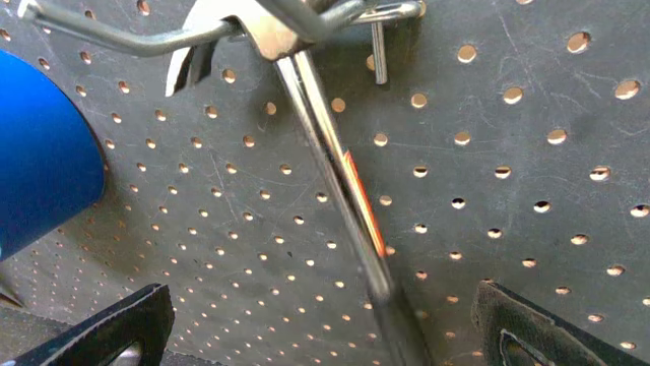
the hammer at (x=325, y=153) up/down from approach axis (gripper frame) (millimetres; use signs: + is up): 29
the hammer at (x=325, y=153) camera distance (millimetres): 117
